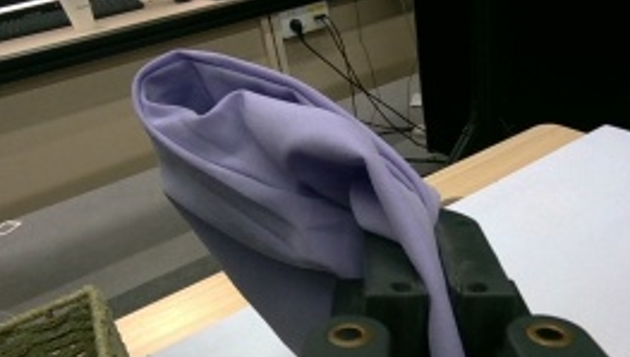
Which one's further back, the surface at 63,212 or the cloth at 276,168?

The surface at 63,212 is more distant.

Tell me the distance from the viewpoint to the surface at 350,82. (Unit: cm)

The camera is 185.3 cm from the surface at 350,82.

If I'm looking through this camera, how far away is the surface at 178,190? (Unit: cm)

13.3 cm, roughly.

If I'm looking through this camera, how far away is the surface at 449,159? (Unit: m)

I'd estimate 1.657 m.

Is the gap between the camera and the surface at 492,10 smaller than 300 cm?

Yes.

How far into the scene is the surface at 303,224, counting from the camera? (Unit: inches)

It's roughly 4.4 in from the lens.

